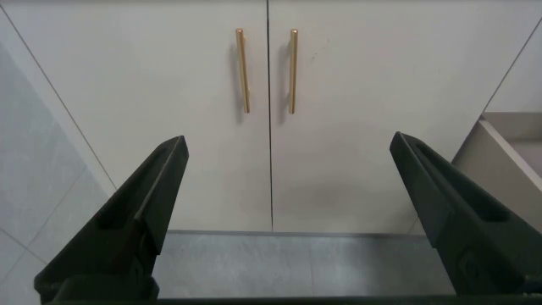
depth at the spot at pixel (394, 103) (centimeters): 49.0
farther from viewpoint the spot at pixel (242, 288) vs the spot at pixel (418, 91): spot at pixel (242, 288)
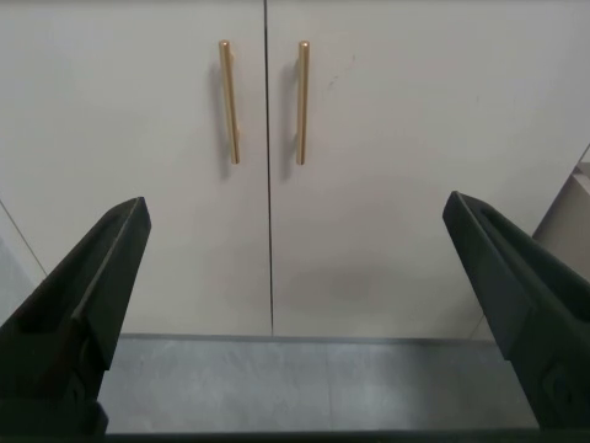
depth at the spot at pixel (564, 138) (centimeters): 50.1
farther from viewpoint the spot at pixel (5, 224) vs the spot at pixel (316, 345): spot at pixel (316, 345)
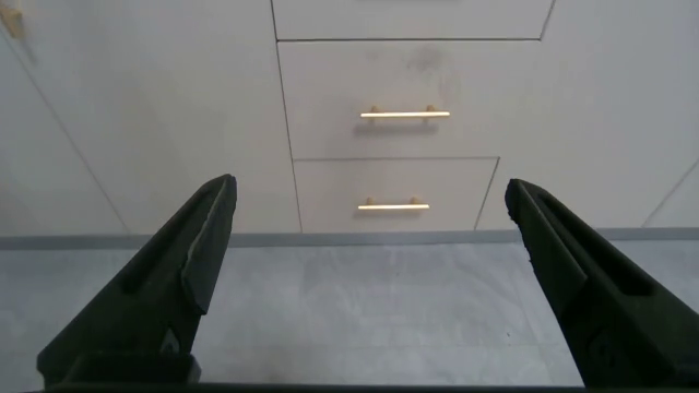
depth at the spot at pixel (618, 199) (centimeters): 77.7
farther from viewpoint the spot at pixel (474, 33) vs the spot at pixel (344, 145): spot at pixel (344, 145)
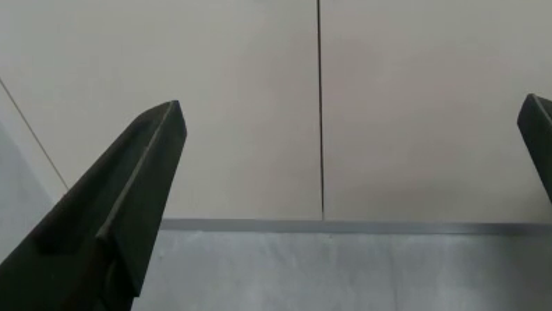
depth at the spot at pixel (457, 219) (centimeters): 70.1
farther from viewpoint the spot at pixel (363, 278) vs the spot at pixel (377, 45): spot at pixel (363, 278)
